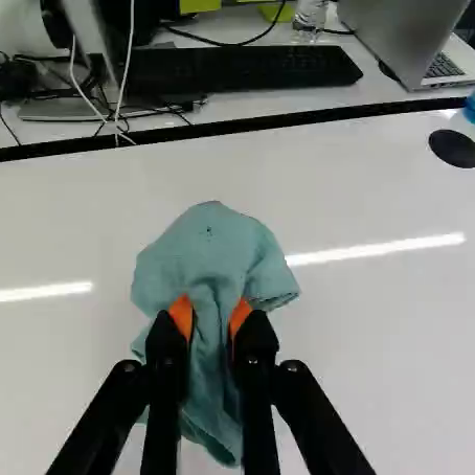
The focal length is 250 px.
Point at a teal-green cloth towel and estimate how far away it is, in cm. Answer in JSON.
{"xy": [216, 255], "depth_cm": 13.7}
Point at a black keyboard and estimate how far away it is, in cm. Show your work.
Pixel: (257, 67)
Endpoints: (129, 73), (354, 62)
Size in the image = √((354 - 129)² + (73 - 62)²) = 225 px
Real size ≈ 42.1 cm
Distance from the camera = focal length · real size / size in the image = 250 · 42.1 / 225 = 46.8 cm
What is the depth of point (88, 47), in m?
0.36
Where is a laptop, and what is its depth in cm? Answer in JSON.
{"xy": [409, 36], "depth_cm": 42.4}
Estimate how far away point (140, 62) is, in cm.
45.8
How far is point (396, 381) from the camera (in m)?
0.27
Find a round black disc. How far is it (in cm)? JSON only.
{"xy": [453, 146], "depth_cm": 41.5}
